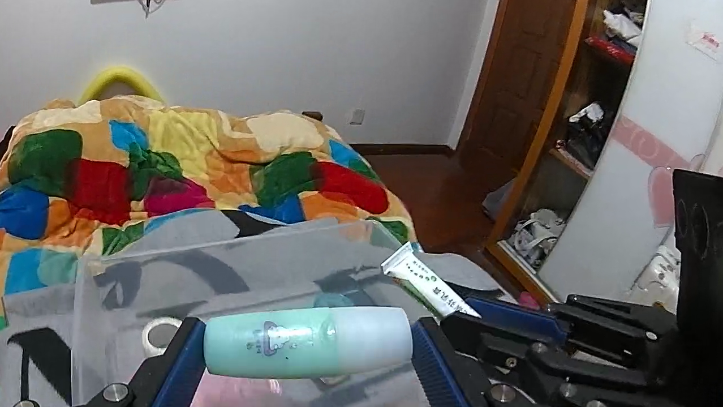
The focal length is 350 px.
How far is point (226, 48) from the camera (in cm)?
142.7
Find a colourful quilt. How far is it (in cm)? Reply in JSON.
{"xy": [85, 178], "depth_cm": 54.0}
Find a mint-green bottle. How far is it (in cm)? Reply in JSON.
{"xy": [311, 342], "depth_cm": 10.7}
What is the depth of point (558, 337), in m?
0.12
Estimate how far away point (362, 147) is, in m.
2.13
